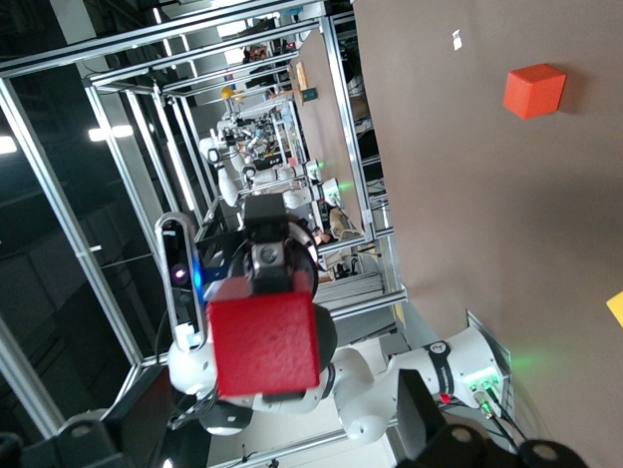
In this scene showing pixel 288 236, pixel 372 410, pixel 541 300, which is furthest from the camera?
pixel 372 410

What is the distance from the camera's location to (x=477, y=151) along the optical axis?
0.756 metres

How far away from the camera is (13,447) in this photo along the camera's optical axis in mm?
100

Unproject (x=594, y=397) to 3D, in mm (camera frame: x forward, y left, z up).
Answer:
(605, -450, -260)

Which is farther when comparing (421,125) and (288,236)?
(421,125)

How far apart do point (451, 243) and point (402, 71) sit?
482mm

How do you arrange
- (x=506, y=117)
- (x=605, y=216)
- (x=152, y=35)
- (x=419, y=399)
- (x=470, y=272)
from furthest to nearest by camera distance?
(x=152, y=35)
(x=470, y=272)
(x=506, y=117)
(x=605, y=216)
(x=419, y=399)

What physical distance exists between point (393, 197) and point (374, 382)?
78.4 cm

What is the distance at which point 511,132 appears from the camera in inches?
24.87

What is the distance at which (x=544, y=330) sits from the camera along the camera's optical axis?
69.1 cm

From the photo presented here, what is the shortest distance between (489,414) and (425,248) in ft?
1.684

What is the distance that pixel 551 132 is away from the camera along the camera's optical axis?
0.541m

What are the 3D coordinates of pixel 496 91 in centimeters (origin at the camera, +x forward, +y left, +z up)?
(64.1, -31.1, 23.9)

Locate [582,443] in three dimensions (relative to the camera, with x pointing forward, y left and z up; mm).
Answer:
(669, -476, -367)

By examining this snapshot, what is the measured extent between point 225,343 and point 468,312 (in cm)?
96.4

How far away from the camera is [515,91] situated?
1.688 feet

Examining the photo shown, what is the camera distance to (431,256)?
121.5 centimetres

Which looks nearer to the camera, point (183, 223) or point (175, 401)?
point (183, 223)

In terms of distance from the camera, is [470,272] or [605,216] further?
[470,272]

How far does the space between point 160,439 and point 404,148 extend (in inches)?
45.14

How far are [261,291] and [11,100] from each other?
1436 millimetres

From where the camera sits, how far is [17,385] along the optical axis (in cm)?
97.0

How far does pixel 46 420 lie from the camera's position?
101.9 cm
